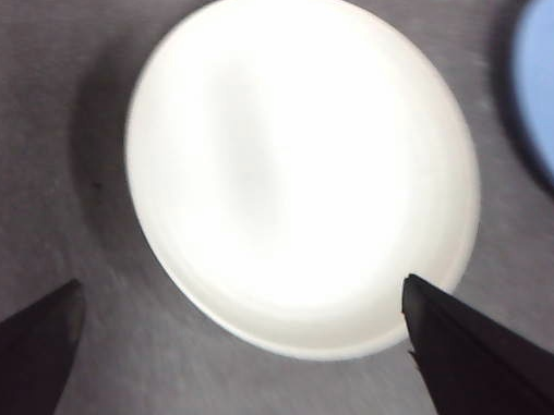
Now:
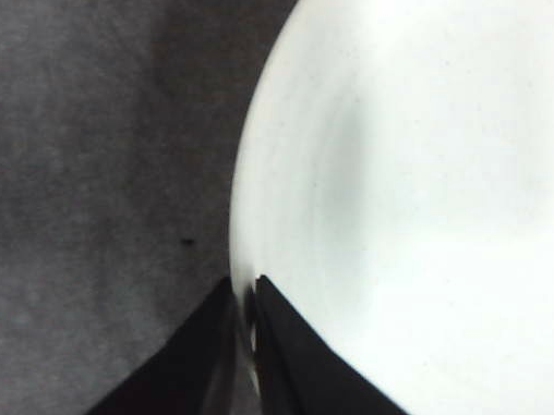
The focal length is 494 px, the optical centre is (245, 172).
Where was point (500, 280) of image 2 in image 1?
[263, 197]
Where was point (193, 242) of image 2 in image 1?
[100, 185]
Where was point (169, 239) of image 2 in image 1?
[87, 183]
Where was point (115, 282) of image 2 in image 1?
[56, 207]
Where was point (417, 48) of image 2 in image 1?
[209, 87]
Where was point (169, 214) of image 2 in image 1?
[87, 169]
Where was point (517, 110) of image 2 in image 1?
[261, 117]
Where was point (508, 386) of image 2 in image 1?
[274, 251]
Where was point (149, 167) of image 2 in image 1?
[76, 145]
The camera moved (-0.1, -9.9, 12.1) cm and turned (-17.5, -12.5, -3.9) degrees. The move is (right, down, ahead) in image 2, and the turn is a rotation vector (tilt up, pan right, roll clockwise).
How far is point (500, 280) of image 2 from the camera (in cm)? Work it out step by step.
Match in image 1: (263, 197)
Lens distortion: small
Corrected for the turn = (263, 197) rotated by (17.5, 12.5, 3.9) degrees = (380, 46)
Parallax in y = 46 − 280 = -234 px
Pixels from centre = 46 − 172 = -126 px
Depth = (focal length × move down − pixels from centre × move ahead) / parallax = (494 × (-9.9) − (-126) × 12.1) / (-234) = (-4890.6 − (-1524.6)) / (-234) = -3366 / (-234) = 14.4 cm
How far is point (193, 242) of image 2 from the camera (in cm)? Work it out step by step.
Match in image 1: (100, 185)
Lens distortion: small
Corrected for the turn = (100, 185) rotated by (17.5, 12.5, 3.9) degrees = (213, 26)
Parallax in y = 26 − 242 = -216 px
Pixels from centre = 26 − 172 = -146 px
Depth = (focal length × move down − pixels from centre × move ahead) / parallax = (494 × (-9.9) − (-146) × 12.1) / (-216) = (-4890.6 − (-1766.6)) / (-216) = -3124 / (-216) = 14.5 cm
